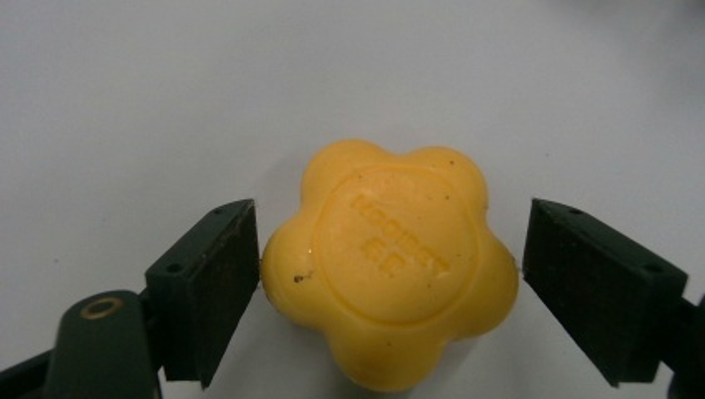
Prompt: Does the width of the orange flower-shaped soap bar at (389, 273) exceed 28 millimeters?
Response: yes

Prompt: How far is the orange flower-shaped soap bar at (389, 273) from where the picture was taken? I need it in millimeters. Use a full sentence.
Response: The camera is separated from the orange flower-shaped soap bar at (389, 273) by 85 millimeters.

